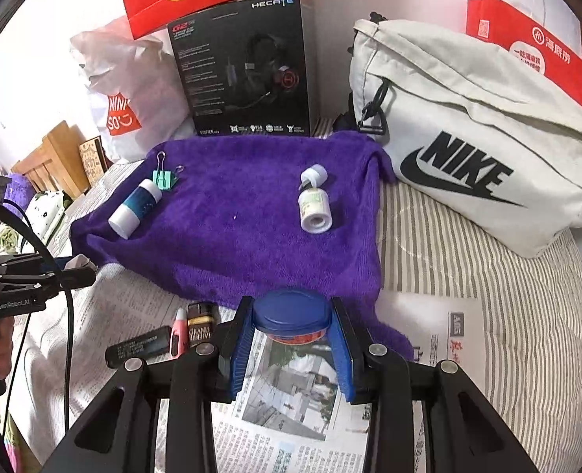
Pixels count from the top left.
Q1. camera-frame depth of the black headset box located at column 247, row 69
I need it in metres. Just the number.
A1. 0.283

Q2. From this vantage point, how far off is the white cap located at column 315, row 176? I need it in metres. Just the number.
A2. 0.252

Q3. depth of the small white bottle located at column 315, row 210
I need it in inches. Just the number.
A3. 8.2

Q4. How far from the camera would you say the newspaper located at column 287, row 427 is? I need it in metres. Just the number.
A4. 0.128

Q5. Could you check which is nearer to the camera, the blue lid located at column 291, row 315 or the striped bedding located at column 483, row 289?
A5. blue lid

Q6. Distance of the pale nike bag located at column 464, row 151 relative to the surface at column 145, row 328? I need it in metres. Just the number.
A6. 0.339

